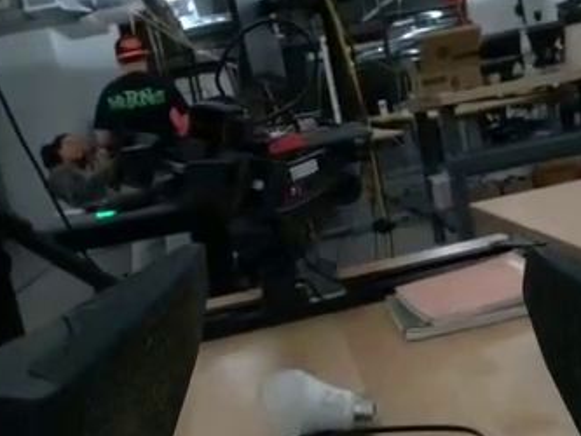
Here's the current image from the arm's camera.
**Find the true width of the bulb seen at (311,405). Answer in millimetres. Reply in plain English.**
The bulb seen at (311,405) has a width of 40 mm.

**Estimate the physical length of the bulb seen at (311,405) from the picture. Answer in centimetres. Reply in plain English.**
The estimated length of the bulb seen at (311,405) is 7.6 cm.

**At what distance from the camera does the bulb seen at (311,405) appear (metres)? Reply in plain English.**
The bulb seen at (311,405) has a depth from the camera of 0.461 m.

